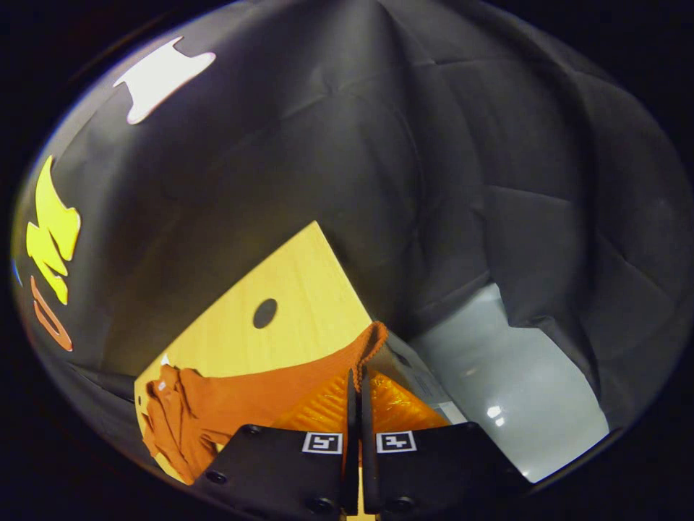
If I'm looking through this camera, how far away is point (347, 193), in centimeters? approximately 42 cm
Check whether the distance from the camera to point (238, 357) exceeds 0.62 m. no
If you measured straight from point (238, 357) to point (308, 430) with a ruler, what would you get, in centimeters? approximately 29 cm
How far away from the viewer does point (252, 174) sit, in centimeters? approximately 34 cm
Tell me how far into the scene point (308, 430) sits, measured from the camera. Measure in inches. approximately 3 in
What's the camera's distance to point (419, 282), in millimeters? approximately 641 mm
